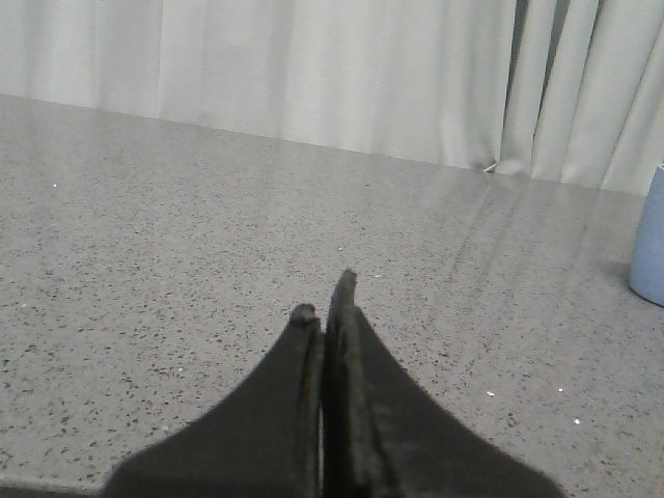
Determine the distance from pixel (x=490, y=454) to pixel (x=466, y=374).
A: 233 mm
B: 331 mm
A
Distance of pixel (x=85, y=39) from the lens?
A: 715 mm
B: 390 mm
A
For this photo, is pixel (x=382, y=102) or pixel (x=32, y=218) closer to the camera?
A: pixel (x=382, y=102)
B: pixel (x=32, y=218)
B
What's the range from the camera to pixel (x=403, y=285)?
A: 376 mm
B: 554 mm
A
Estimate how far from the lens pixel (x=490, y=454) is.
A: 64 mm
B: 106 mm
A
Q: distance between pixel (x=85, y=39) and pixel (x=403, y=285)?
A: 603 mm
B: 1363 mm
C: 907 mm
A
Where along the depth axis is pixel (x=466, y=374), counting from the camera?
A: 618 mm
B: 284 mm
B
what is distance of pixel (x=252, y=295) to the camera
A: 225 mm
B: 327 mm
B
